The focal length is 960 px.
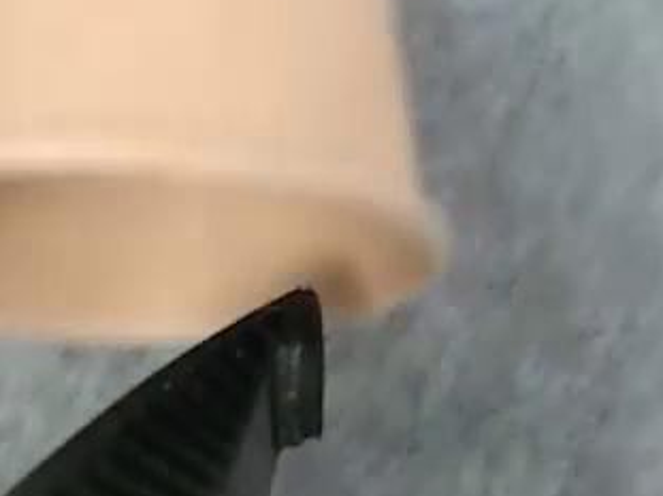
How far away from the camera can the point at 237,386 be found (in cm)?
11.1

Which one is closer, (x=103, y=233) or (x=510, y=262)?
(x=103, y=233)

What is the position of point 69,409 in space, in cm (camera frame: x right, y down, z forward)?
(-4.1, 2.5, 15.5)

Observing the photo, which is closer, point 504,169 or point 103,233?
point 103,233

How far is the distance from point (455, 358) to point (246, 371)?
0.074m

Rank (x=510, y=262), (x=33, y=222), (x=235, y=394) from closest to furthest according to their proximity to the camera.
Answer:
(x=235, y=394)
(x=33, y=222)
(x=510, y=262)

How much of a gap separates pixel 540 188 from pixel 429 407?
49mm

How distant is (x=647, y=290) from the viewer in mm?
196

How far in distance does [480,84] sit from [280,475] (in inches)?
3.25

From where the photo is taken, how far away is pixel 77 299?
0.149 m

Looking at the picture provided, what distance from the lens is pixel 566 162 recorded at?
0.630ft

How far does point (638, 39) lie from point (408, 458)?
102 mm

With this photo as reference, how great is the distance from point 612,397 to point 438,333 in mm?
40

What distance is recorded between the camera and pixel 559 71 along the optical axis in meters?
0.194

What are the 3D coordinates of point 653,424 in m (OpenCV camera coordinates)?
(0.065, 0.036, 0.193)

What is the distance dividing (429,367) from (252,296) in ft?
0.130

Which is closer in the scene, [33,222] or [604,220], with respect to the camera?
[33,222]

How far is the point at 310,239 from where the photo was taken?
6.23 inches

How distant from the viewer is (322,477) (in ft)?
0.550

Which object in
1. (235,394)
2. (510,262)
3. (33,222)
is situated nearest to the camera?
(235,394)

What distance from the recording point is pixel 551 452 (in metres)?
0.184

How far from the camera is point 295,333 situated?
4.72 inches

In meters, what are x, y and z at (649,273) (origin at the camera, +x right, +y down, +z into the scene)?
(0.066, 0.005, 0.196)
